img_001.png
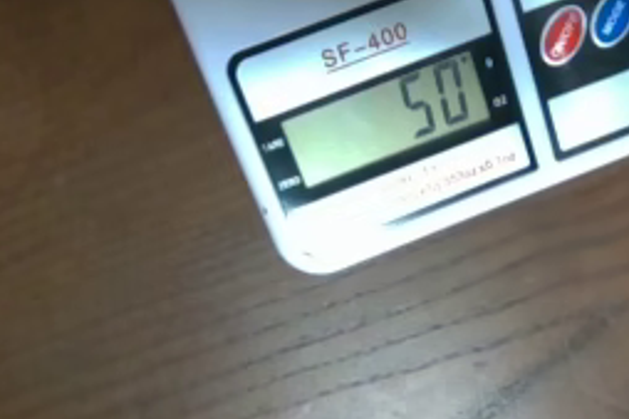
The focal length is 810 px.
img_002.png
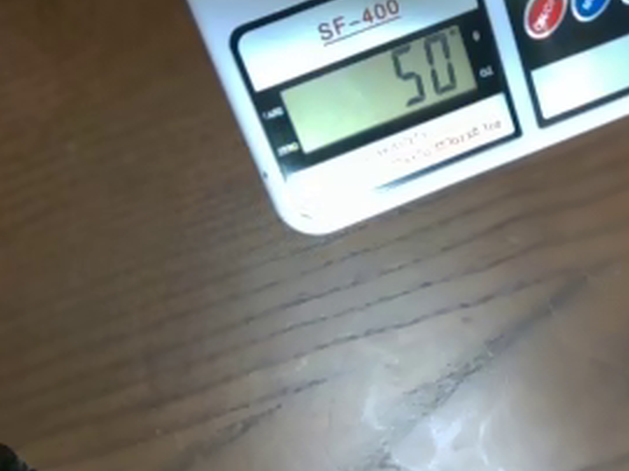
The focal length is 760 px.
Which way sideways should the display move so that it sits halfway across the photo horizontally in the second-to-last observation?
left
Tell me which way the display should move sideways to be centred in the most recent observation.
left
